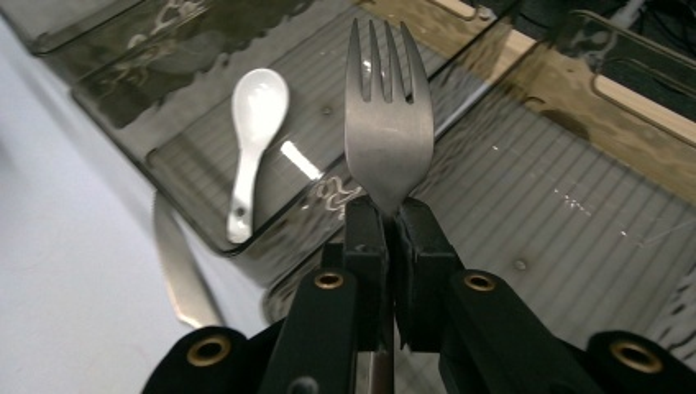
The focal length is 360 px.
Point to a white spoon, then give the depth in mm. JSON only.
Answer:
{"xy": [253, 132], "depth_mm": 263}

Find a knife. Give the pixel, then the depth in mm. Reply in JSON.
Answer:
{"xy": [183, 271], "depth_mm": 231}

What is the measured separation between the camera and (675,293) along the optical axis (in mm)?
211

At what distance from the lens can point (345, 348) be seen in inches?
2.05

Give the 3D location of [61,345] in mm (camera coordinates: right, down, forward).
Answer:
(-173, 90, 214)

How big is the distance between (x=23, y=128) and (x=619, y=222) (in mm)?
458

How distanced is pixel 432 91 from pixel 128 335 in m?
0.23

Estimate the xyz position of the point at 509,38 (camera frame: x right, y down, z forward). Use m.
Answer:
(0.121, -0.118, 0.265)

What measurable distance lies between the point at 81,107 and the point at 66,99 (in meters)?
0.14

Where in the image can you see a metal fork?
(388, 138)

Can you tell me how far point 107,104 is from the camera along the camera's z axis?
22.9 centimetres

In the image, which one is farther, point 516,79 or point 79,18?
point 79,18

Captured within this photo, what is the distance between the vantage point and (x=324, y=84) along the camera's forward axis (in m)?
0.30

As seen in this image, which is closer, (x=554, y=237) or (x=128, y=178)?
(x=554, y=237)

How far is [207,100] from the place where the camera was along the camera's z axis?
0.954ft

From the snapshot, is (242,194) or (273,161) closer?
(242,194)

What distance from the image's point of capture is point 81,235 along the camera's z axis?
24.7 centimetres

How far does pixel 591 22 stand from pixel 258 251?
0.794 ft

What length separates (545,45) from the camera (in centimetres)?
23.0

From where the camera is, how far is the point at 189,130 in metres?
0.28
